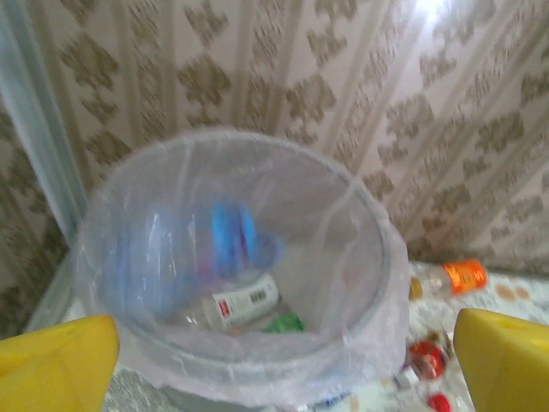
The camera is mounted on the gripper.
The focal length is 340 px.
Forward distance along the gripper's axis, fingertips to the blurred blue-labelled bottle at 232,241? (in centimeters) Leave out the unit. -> 31.9
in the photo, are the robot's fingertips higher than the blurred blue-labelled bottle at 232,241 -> No.
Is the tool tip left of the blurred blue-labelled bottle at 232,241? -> No.
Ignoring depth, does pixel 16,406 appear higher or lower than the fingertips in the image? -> Lower.
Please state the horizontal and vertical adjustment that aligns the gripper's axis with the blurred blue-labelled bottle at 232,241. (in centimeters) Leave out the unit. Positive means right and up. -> (-6.3, -16.9)
